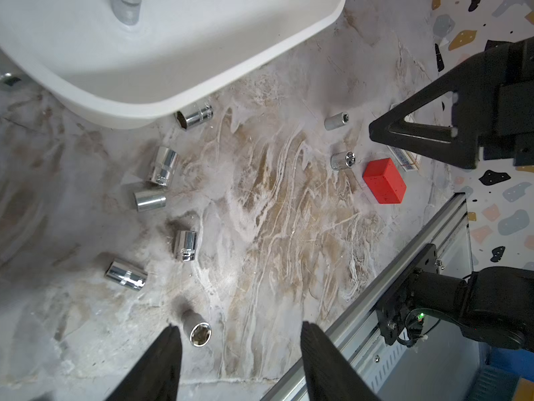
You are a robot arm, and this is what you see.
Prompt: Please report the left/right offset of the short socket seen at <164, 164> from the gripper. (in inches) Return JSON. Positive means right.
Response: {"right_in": -2.2}

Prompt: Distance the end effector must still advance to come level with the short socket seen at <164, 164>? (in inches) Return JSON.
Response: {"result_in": 3.6}

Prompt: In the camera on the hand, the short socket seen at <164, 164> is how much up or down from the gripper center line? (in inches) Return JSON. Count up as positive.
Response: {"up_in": 1.7}

